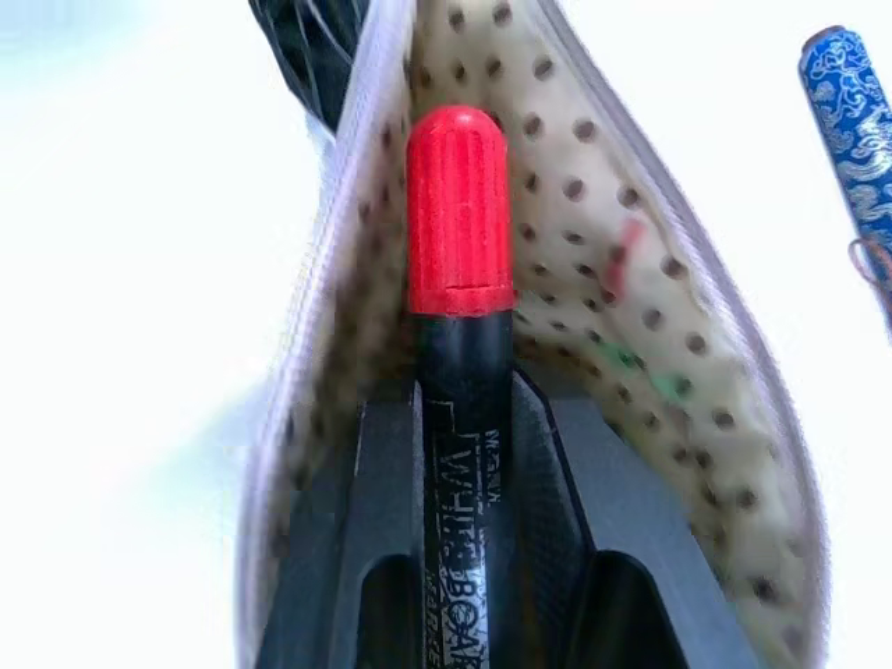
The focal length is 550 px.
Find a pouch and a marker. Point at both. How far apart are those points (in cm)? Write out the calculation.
Pouch: pixel (630, 305), depth ≈ 9.8 cm
Marker: pixel (460, 208), depth ≈ 8.6 cm
Difference across the image ≈ 3.4 cm
Depth difference = 9.8 − 8.6 = 1.2 cm
Straight-line distance = √(difference across the image² + depth difference²) = √(3.4² + 1.2²) = 3.6 cm
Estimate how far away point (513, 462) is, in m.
0.093
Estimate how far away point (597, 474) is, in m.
0.067
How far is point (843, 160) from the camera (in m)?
0.342
